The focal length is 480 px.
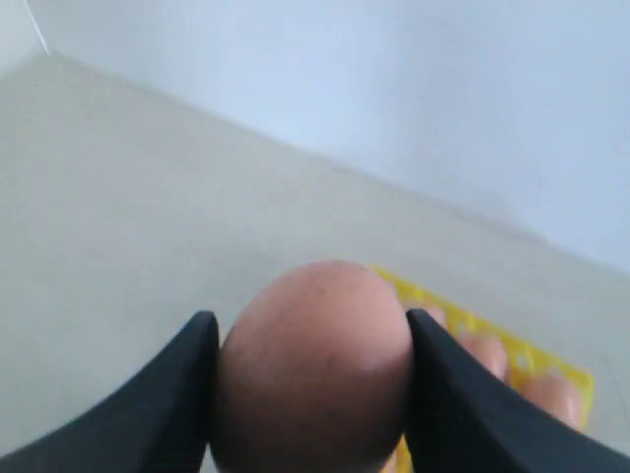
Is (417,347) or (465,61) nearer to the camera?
(417,347)

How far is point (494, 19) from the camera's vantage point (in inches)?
15.80

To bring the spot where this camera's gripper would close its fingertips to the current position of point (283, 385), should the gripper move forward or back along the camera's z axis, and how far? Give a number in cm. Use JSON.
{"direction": "back", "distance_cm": 3.3}

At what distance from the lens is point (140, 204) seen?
626 millimetres

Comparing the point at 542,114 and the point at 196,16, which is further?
the point at 196,16

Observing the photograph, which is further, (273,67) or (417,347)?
(273,67)

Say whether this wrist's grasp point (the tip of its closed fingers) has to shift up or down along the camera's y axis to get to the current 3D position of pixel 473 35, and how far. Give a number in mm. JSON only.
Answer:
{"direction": "up", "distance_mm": 186}

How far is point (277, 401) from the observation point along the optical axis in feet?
0.286

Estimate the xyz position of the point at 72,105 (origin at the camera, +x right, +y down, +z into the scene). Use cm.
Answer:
(-39.6, -18.0, 80.3)

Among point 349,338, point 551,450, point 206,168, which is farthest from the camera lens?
point 206,168

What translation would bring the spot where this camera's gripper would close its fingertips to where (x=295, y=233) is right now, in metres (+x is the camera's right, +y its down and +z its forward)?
(-0.021, -0.011, 0.459)

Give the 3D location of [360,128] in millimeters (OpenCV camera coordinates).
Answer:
(53, -99, 550)

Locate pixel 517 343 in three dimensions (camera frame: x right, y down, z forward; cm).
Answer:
(19.3, 12.1, 46.3)

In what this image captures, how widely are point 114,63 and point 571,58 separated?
24.12 inches

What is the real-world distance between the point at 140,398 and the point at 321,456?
33mm

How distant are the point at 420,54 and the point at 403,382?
0.411 metres

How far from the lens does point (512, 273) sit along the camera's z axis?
52.5cm

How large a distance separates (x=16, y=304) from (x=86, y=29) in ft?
1.358

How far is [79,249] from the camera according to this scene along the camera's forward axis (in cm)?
57.0

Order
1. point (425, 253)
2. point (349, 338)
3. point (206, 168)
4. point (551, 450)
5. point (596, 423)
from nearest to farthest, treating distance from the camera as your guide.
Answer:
point (551, 450) < point (349, 338) < point (596, 423) < point (425, 253) < point (206, 168)

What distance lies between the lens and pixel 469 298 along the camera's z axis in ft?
1.651

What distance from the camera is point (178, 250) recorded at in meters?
0.564

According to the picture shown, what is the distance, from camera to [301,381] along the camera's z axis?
8.7cm

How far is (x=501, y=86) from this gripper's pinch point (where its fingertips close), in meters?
0.384

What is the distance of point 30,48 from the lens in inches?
31.39

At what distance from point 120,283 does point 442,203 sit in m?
0.371

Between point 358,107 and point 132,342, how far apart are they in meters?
0.336
